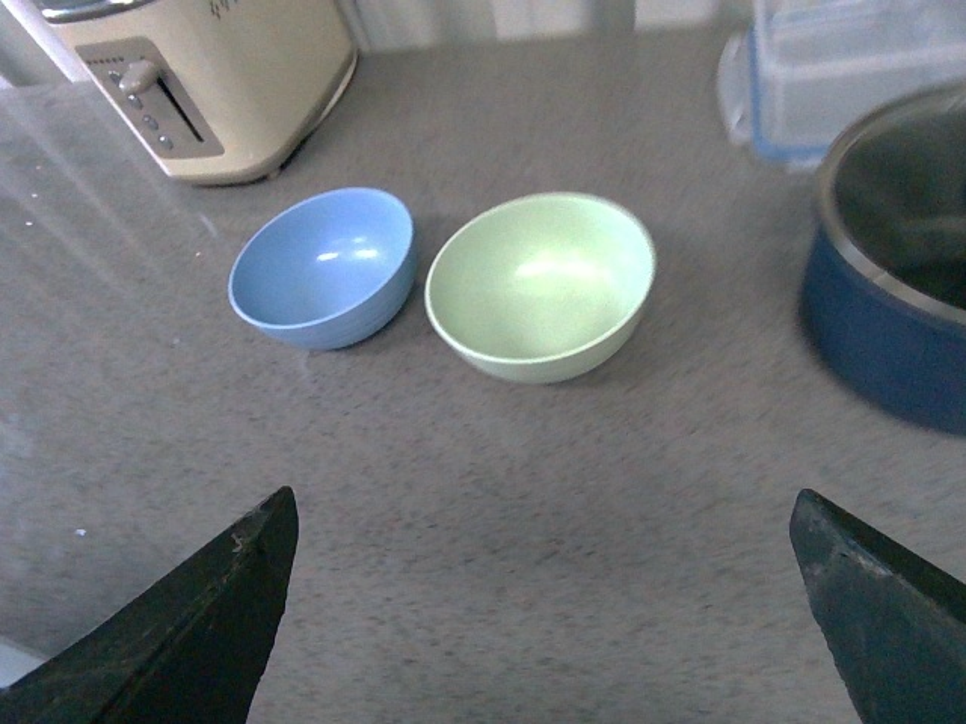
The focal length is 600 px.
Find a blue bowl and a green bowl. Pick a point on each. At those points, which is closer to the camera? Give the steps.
Blue bowl: at (323, 278), depth ≈ 45.0 cm
Green bowl: at (538, 287), depth ≈ 39.8 cm
Depths: 39.8 < 45.0
Answer: green bowl
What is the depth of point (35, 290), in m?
0.56
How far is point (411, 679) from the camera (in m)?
0.28
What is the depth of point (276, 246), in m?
0.44
